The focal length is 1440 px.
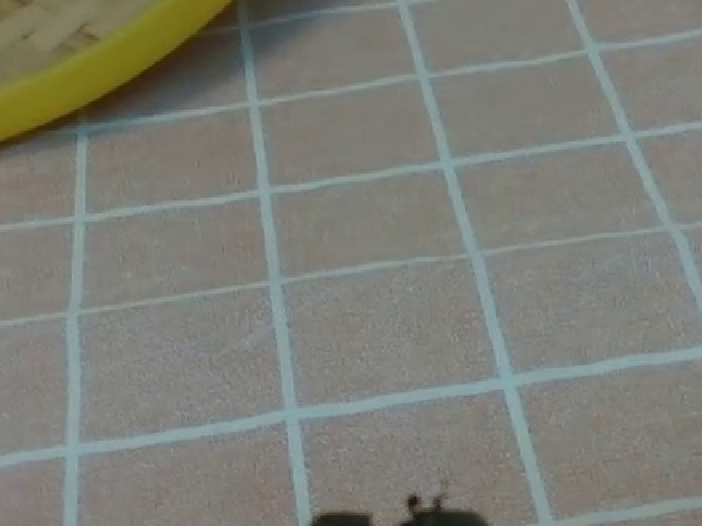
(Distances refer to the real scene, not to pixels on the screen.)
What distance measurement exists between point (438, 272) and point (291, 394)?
50mm

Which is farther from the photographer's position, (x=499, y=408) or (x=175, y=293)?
(x=175, y=293)

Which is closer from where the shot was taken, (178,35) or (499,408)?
(499,408)

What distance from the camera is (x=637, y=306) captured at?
1.073ft

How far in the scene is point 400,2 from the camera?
16.86 inches

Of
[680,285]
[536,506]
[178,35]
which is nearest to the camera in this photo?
[536,506]

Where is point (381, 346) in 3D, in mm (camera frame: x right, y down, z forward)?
(7, 19, 324)

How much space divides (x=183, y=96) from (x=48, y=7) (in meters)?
0.047

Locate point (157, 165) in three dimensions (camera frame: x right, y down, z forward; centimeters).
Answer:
(-5.1, -2.6, 37.8)

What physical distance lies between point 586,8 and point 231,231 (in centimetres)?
13.3

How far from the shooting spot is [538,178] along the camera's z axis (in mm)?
364

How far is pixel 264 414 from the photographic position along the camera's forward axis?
311mm

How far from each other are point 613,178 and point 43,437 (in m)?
0.153

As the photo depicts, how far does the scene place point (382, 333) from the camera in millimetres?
327

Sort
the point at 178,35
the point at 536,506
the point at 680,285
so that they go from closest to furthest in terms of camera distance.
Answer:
the point at 536,506
the point at 680,285
the point at 178,35

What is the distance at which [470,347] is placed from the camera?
321mm

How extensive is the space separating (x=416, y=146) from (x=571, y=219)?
0.049 meters

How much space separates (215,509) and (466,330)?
0.072 metres

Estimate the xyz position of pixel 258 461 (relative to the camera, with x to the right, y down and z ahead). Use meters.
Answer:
(-0.019, 0.041, 0.301)

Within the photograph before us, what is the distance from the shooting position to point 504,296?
1.089 feet

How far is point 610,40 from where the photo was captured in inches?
15.95

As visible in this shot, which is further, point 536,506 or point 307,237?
point 307,237

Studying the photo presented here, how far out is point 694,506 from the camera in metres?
0.285
